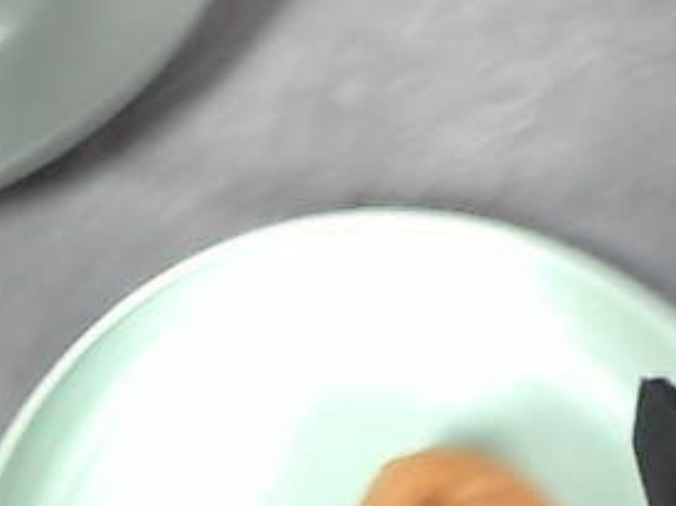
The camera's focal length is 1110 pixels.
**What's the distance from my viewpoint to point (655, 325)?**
About 26.8 cm

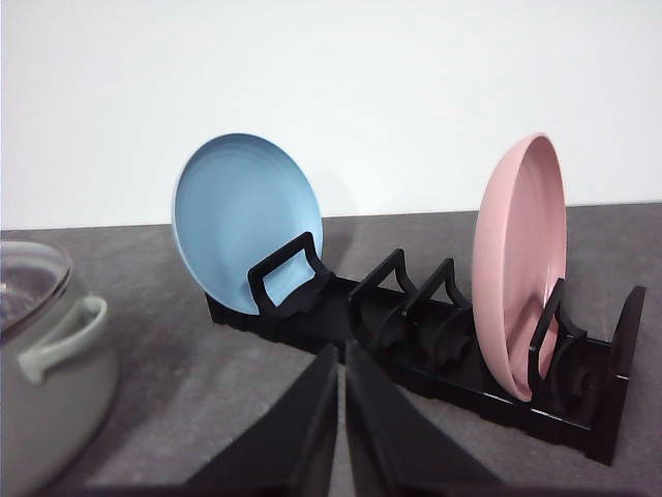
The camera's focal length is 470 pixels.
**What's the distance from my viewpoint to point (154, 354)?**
About 49.7 cm

